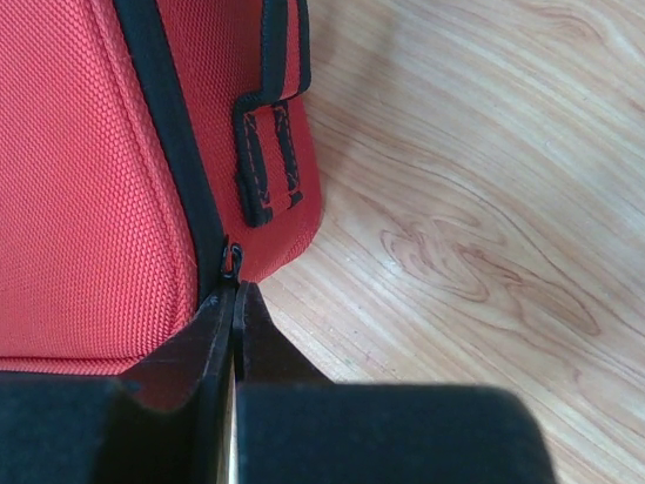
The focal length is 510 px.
> Say the depth of the point at 330,262. I need it in cm.
22.0
> Looking at this photo, would you say the point at 454,60 is nearer to the camera than the point at 295,325?
Yes.
> Find the distance between the point at 316,132 and the camera. I need it in cm.
20.4
> I want to know how far the point at 316,132 is from the point at 167,306. I need it in cm.
10.3
> does the point at 560,280 exceed 10 cm in distance from the camera
Yes.
